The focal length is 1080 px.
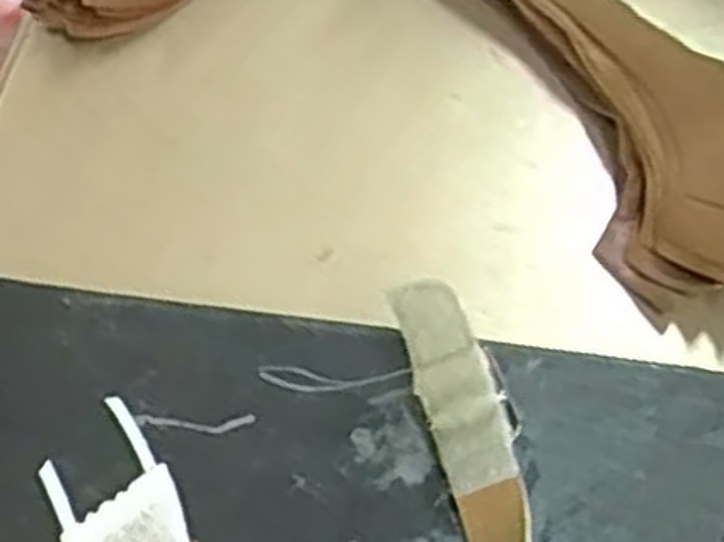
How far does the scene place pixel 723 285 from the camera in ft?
1.10

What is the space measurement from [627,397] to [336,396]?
0.08m

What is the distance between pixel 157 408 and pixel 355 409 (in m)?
0.05

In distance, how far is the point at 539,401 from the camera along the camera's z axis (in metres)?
0.29

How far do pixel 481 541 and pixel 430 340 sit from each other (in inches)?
2.06

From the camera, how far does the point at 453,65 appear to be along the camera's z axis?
1.332 feet

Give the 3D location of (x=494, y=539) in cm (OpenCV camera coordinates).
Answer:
(3.3, 6.6, 26.5)

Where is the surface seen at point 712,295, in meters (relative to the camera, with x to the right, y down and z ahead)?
(0.108, 0.008, 0.337)

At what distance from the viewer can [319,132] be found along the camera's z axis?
15.08 inches

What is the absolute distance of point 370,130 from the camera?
0.39 metres

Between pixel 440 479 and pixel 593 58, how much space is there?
0.18m

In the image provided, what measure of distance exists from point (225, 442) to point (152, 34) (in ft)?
0.61

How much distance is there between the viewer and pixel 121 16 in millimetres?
405

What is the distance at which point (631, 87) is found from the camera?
0.38 meters

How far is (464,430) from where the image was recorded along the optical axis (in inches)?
10.95

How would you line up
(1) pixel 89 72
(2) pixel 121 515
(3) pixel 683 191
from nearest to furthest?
(2) pixel 121 515
(3) pixel 683 191
(1) pixel 89 72

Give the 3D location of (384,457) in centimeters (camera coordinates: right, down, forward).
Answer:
(0.6, 4.9, 28.4)

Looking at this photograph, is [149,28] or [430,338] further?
[149,28]

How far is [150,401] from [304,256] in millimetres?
83

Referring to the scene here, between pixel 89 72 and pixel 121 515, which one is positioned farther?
pixel 89 72

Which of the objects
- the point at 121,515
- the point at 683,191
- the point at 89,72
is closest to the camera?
the point at 121,515

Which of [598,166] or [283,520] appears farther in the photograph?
[598,166]

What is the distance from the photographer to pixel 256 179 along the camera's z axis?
0.37 metres
